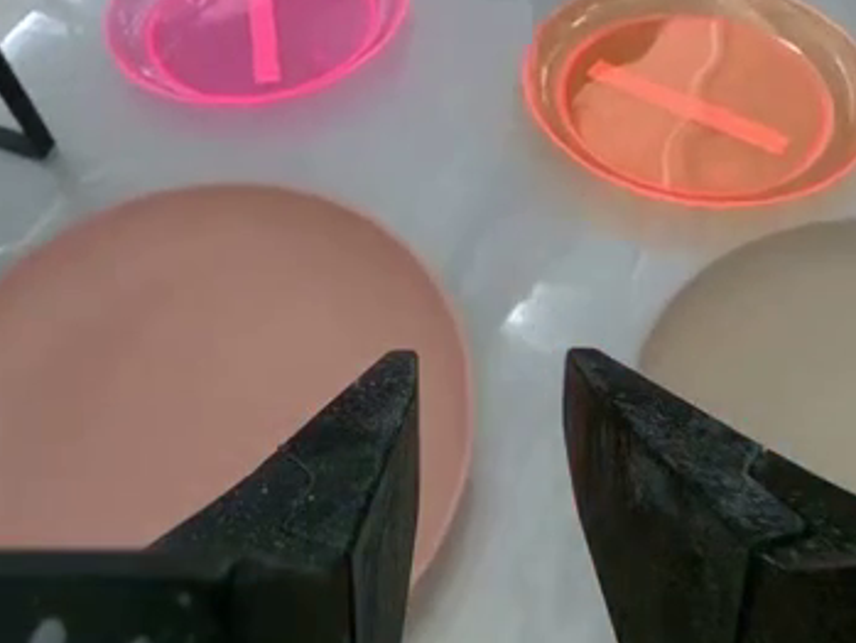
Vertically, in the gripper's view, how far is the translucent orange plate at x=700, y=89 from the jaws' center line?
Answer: 0.3 centimeters up
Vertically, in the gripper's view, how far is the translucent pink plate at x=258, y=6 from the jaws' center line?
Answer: 3.7 centimeters up
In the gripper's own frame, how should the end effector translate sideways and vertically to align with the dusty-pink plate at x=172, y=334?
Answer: 10.5 centimeters left, then 7.5 centimeters down
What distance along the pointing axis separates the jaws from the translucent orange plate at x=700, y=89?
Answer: About 28.3 centimeters
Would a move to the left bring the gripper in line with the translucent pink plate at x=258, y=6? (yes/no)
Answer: Yes
